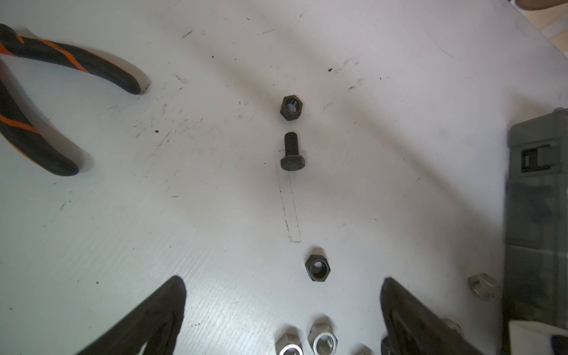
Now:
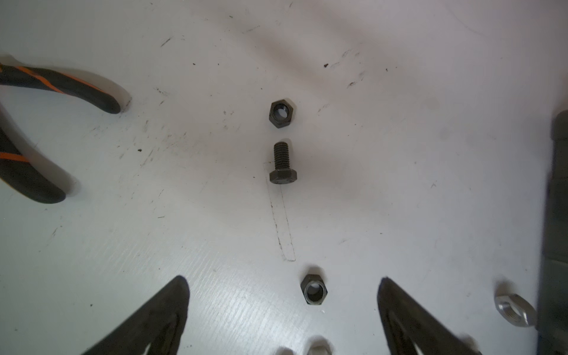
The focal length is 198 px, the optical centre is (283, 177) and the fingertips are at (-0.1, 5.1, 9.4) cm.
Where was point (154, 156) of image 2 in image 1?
[171, 137]
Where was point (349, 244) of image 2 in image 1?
[348, 229]
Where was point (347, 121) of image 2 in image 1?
[347, 119]
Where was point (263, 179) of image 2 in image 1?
[273, 165]
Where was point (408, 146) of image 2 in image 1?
[399, 144]
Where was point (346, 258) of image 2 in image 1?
[346, 241]
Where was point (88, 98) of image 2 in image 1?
[112, 77]
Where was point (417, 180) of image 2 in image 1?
[405, 174]
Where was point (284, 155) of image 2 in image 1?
[294, 143]
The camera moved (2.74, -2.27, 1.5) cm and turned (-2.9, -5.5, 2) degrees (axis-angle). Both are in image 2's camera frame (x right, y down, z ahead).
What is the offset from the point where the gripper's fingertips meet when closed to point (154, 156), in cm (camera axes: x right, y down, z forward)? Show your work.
Match in image 1: (171, 137)
Lens distortion: small
Without the rotation = (171, 137) rotated by (2.9, 5.5, -2) degrees = (192, 132)
Parallax in x = 192 - 154 = 38 px
Pixels from centre = 192 - 283 = -91 px
Depth = (focal length * move right - pixels from centre * move ahead) / parallax = (198 * 2.74 - (-91) * 1.5) / 38 = (542.52 - (-136.5)) / 38 = 679.02 / 38 = 17.9 cm
Right of the camera = (x - centre x) * depth / focal length = (154 - 283) * 17.9 / 198 = -11.7 cm
Down from the camera = (y - centre y) * depth / focal length = (156 - 177) * 17.9 / 198 = -1.9 cm
Offset = (right, down, depth) - fingertips = (-11.7, -1.9, 17.9) - (-0.1, 5.1, 9.4) = (-11.6, -7.0, 8.5) cm
Would the fingertips close on that exact spot? no
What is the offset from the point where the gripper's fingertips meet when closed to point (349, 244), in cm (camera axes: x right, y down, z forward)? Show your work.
Match in image 1: (348, 229)
Lens distortion: small
Without the rotation = (348, 229) rotated by (2.9, 5.5, -2) degrees = (371, 217)
Parallax in y = 217 - 244 = -27 px
Pixels from centre = 217 - 177 = 40 px
Depth = (focal length * move down - pixels from centre * move ahead) / parallax = (198 * (-2.27) - 40 * 1.5) / (-27) = (-449.46 - 60) / (-27) = -509.46 / (-27) = 18.9 cm
Right of the camera: about 6.3 cm
Down from the camera: about 6.0 cm
Offset = (right, down, depth) - fingertips = (6.3, 6.0, 18.9) - (-0.1, 5.1, 9.4) = (6.4, 0.9, 9.5) cm
Would the fingertips close on that exact spot? no
